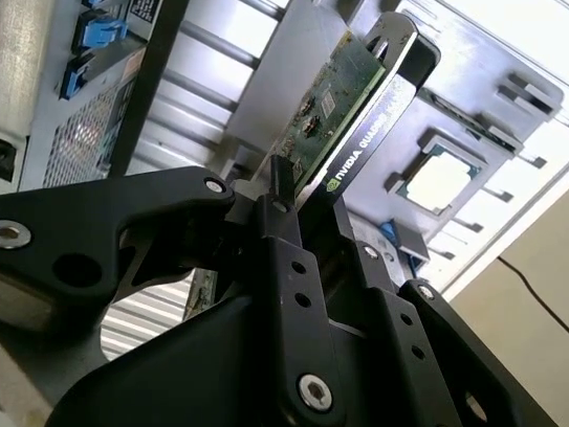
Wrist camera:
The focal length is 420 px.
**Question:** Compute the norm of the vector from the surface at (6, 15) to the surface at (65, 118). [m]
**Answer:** 0.06 m

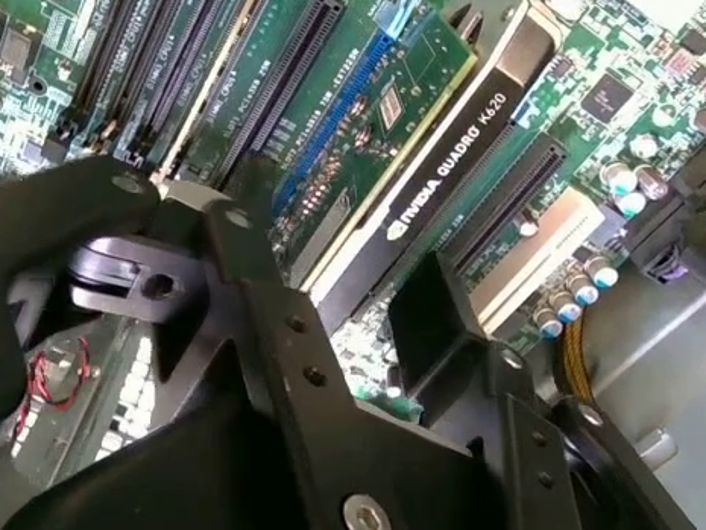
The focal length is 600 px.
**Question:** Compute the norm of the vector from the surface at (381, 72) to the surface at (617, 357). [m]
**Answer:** 0.13 m

